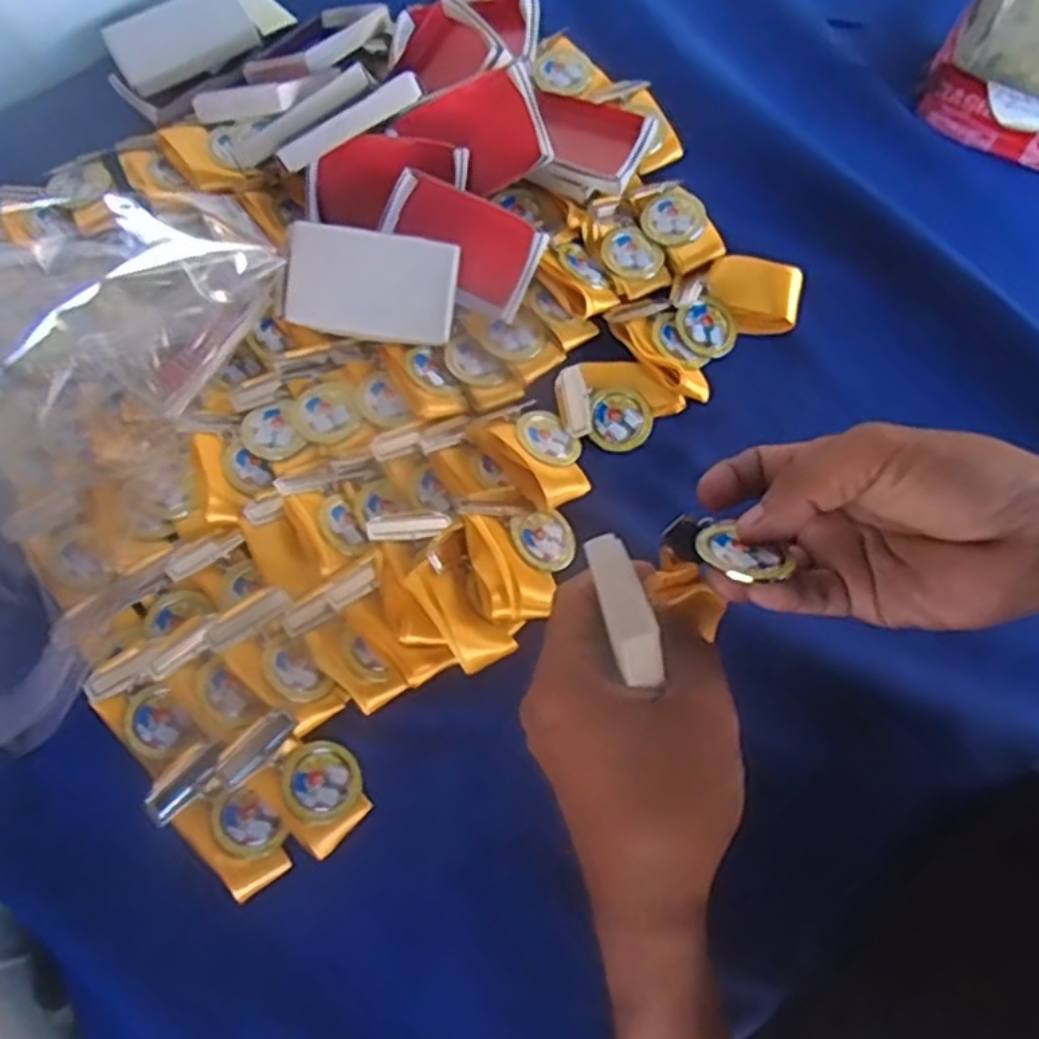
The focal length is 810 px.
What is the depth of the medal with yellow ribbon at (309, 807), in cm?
39.1
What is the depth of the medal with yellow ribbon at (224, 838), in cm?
38.7
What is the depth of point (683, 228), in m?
0.49
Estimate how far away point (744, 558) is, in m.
0.31
